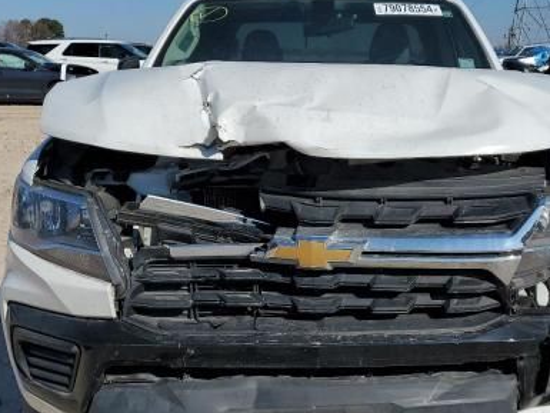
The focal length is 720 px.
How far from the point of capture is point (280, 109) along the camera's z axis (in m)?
2.13

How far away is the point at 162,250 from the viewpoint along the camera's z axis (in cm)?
218

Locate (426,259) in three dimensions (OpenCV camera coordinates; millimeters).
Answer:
(424, 148, 2003)

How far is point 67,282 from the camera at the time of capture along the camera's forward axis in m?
2.13

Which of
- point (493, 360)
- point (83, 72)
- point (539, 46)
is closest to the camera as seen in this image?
point (493, 360)

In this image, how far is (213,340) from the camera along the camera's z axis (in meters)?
2.02

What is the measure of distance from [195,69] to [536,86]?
1140 millimetres

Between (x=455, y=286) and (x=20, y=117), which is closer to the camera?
(x=455, y=286)

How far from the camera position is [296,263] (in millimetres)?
2020

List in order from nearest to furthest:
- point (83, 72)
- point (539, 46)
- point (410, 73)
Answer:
point (410, 73)
point (83, 72)
point (539, 46)

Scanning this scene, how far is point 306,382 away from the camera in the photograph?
198 cm

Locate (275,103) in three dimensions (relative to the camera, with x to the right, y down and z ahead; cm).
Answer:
(0, -31, 216)

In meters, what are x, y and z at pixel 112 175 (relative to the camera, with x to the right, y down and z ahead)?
(-0.54, -0.10, 2.45)

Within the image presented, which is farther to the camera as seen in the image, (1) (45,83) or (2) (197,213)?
(1) (45,83)

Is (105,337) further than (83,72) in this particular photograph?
No

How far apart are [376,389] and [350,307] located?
0.24m

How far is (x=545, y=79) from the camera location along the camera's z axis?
261 centimetres

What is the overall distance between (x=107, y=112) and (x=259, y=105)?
47cm

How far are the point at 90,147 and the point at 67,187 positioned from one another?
20 centimetres

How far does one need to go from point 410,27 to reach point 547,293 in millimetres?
2219

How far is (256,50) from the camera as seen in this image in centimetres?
389

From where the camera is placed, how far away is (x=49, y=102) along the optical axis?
2440mm

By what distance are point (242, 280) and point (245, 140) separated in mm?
408
